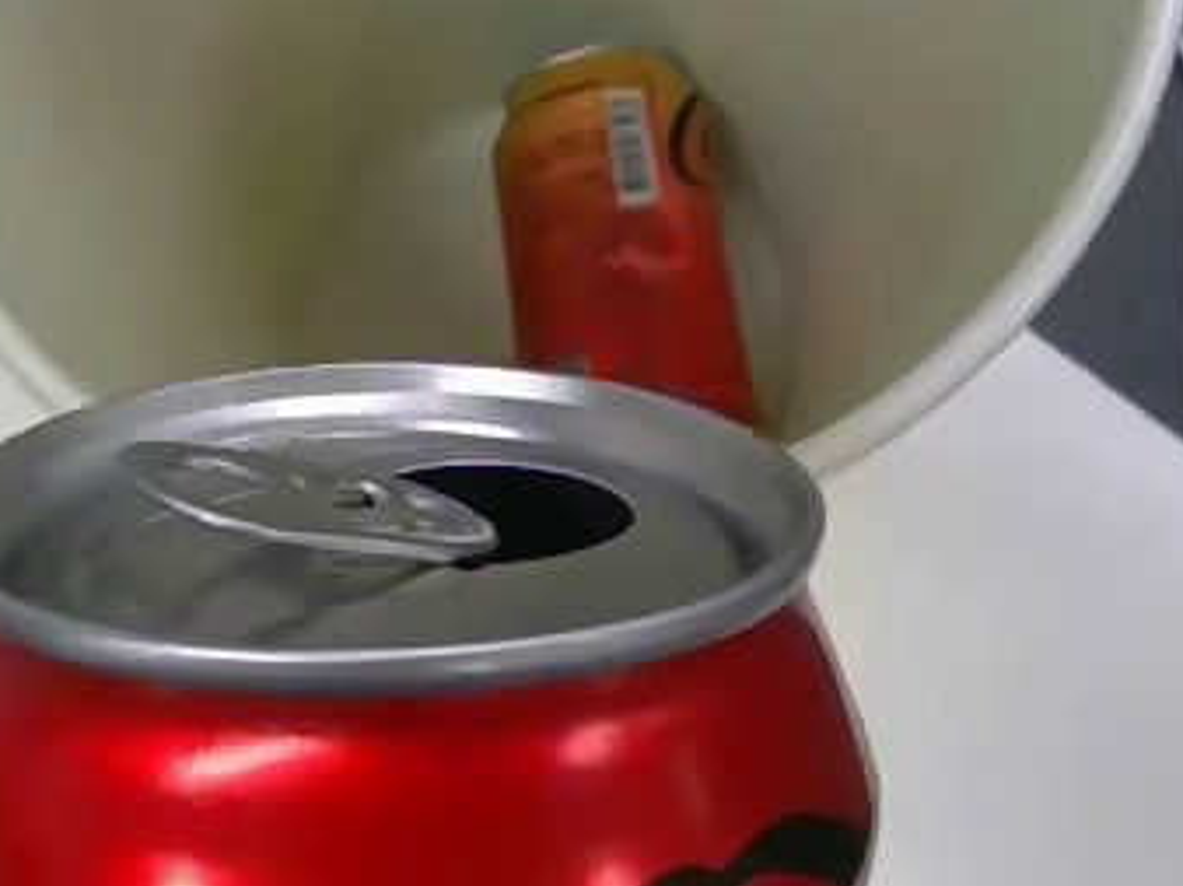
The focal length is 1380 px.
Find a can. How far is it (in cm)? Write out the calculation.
Location: (607, 187)
Opposite edges: (506, 250), (718, 230)
Apparent span = √((718 − 506)² + (250 − 230)²) = 213 px
True span ≈ 5.8 cm
Depth = focal length × true span ÷ apparent span = 1380 × 5.8 ÷ 213 = 37.6 cm
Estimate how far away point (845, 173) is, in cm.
36.4
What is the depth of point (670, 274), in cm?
36.8
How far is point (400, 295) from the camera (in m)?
0.44
